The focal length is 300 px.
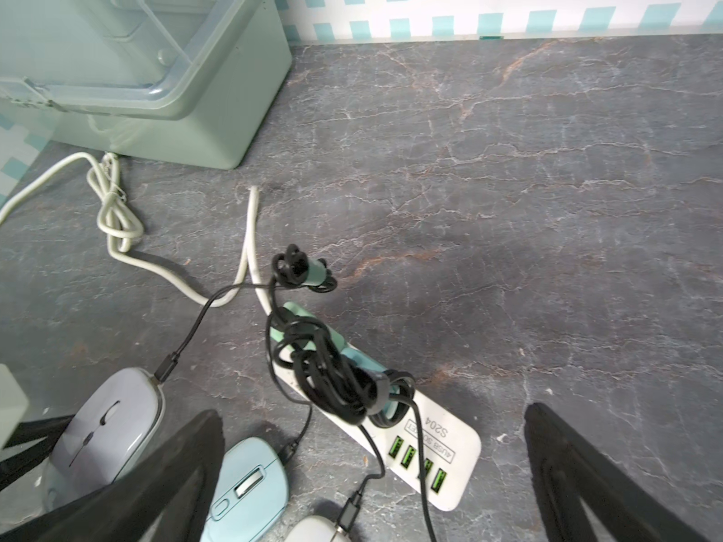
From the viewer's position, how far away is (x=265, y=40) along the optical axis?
1.185 feet

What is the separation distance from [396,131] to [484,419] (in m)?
0.286

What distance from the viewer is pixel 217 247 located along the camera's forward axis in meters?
0.344

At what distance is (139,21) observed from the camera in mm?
249

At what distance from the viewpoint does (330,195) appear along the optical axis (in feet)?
1.097

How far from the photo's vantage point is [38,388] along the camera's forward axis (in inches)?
13.08

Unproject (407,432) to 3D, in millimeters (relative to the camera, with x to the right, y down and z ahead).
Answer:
(32, 102, 209)

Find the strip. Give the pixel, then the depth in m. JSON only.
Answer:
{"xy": [465, 450], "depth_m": 0.197}

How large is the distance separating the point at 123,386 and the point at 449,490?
0.760 feet

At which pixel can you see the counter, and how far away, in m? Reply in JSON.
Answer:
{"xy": [554, 187], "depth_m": 0.278}

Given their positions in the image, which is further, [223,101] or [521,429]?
[223,101]

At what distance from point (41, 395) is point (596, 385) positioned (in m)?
0.516

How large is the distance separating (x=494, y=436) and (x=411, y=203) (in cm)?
20.2

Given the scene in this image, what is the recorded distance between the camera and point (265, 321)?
29.8 centimetres

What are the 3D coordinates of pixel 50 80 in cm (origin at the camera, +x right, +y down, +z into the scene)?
(-30.8, -17.7, 30.5)

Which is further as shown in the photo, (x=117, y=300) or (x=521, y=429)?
(x=117, y=300)

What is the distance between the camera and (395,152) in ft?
1.103

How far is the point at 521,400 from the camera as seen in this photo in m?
0.225

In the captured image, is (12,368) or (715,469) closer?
(715,469)
